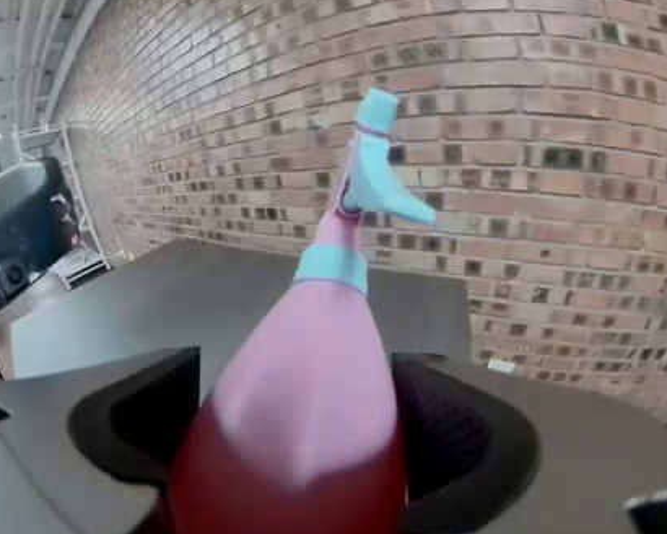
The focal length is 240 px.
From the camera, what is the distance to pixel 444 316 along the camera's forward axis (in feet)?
1.674

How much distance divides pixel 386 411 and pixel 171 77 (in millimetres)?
1281

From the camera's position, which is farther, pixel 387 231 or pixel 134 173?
pixel 134 173

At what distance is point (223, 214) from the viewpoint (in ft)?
3.159

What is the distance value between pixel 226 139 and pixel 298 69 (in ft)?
1.261

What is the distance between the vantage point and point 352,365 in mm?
73

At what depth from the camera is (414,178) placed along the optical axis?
0.602 meters

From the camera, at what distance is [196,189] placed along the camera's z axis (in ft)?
3.178

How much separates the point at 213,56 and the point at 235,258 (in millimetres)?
759

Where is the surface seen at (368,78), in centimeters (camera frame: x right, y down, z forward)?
(10.5, -46.8, 51.2)

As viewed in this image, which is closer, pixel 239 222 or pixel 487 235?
pixel 487 235

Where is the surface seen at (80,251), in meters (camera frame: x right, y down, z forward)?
(-3.443, -0.082, 2.287)

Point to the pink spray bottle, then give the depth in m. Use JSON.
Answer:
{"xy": [311, 358], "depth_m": 0.070}

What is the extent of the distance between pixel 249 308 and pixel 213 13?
1015 millimetres

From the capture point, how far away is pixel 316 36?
48.8cm

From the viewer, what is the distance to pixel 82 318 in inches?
19.44

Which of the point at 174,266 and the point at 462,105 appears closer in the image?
the point at 462,105

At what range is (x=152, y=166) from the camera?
41.15 inches
